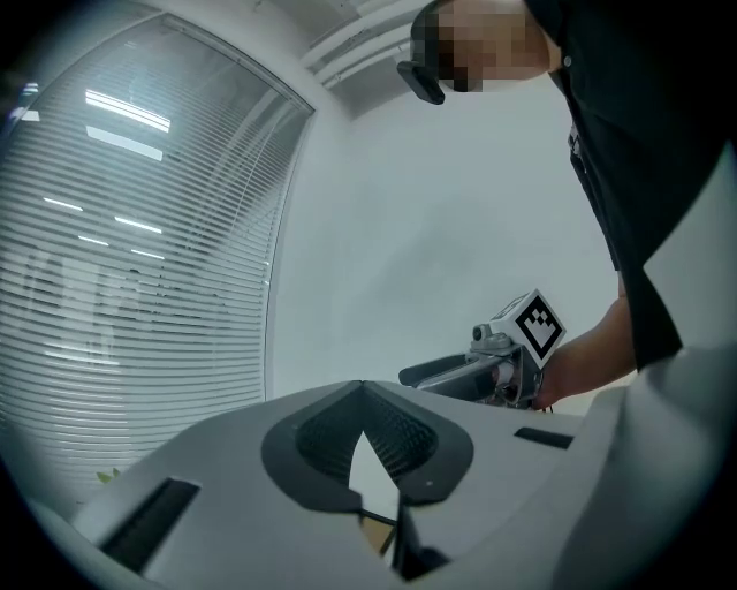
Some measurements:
Question: Tell me if the surface at 294,293 is farther away than the surface at 265,273. (yes/no)
Answer: yes

Question: Depth of the surface at 245,214 from the viewer?
Answer: around 51.1 cm

Question: How far would I have to move to get from the surface at 248,372 to the surface at 265,273 in a straight line?
Answer: around 34.9 cm

